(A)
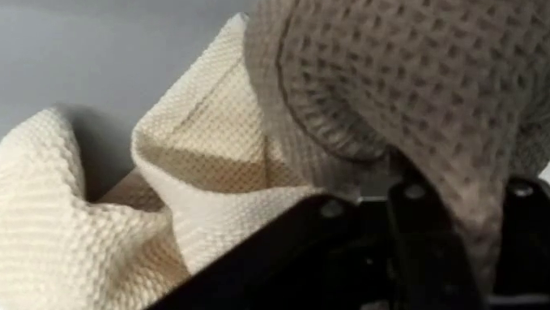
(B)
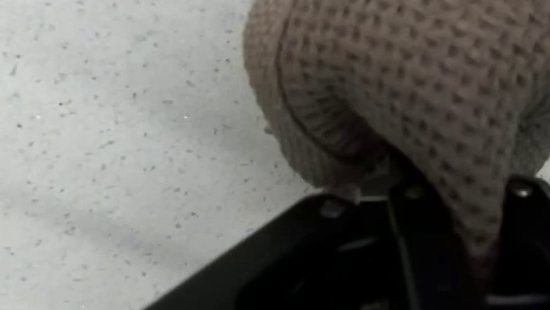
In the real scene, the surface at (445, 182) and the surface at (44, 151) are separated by 0.215 m, point to point.
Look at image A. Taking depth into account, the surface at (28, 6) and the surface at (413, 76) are 0.234 m apart.
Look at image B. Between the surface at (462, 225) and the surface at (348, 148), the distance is 0.036 m.
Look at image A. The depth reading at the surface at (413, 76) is 0.121 m.
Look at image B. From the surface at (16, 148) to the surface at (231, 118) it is 0.097 m.
